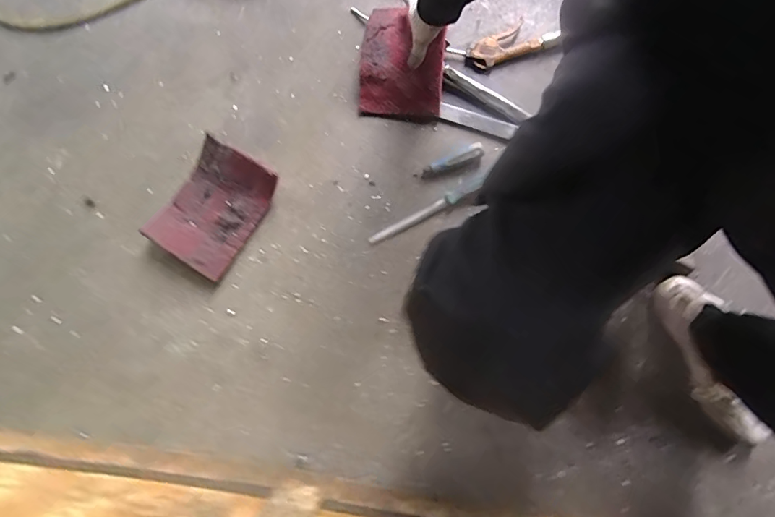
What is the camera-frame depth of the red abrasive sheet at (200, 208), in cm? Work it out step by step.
Edges: (251, 157), (180, 261)
Physical span parallel to the image plane: about 21.5 cm
Apparent span = sqrt((251 - 180)^2 + (261 - 157)^2) = 126 px
Focal length: about 450 px
Depth = focal length * physical span / apparent span = 450 * 21.5 / 126 = 76.8 cm
